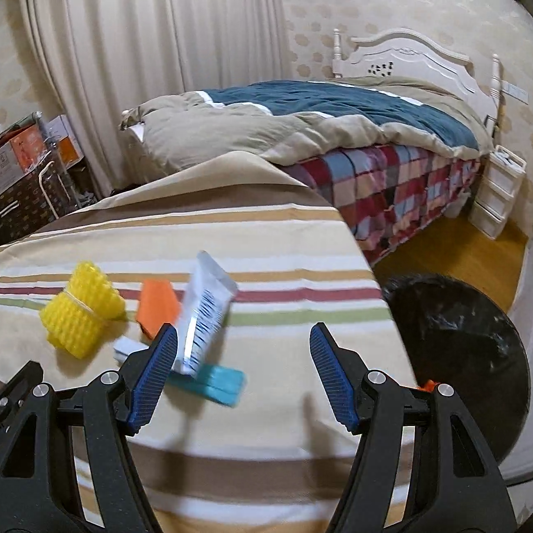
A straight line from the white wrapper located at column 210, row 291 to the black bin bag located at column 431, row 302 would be 0.295 m long.
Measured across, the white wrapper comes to 0.027 m.
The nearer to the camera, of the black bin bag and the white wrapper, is the white wrapper.
